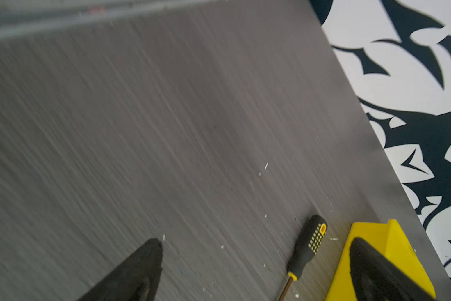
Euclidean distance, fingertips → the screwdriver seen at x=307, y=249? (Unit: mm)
Approx. 227 mm
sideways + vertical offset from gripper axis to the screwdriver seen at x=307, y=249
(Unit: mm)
Right by 88 mm, down by 168 mm
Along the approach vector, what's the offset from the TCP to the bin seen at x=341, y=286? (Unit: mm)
Approx. 118 mm
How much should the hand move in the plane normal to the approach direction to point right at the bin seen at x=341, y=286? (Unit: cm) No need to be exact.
Right by 15 cm, down by 24 cm
